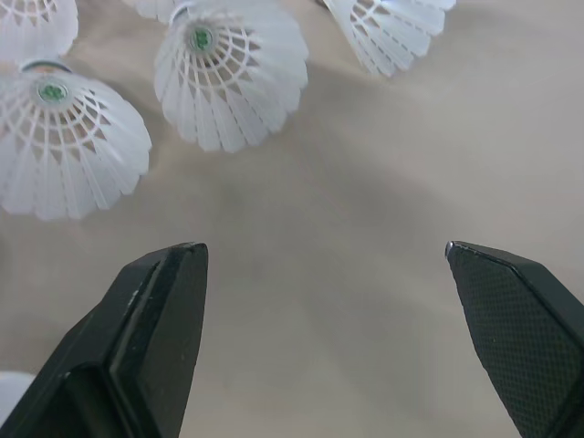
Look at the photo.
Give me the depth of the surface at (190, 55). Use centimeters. 17.8
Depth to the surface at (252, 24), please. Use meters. 0.182
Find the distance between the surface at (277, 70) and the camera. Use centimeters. 17.2
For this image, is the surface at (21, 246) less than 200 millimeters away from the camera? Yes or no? Yes.
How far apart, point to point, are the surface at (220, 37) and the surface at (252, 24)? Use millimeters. 18
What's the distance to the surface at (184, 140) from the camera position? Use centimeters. 16.0
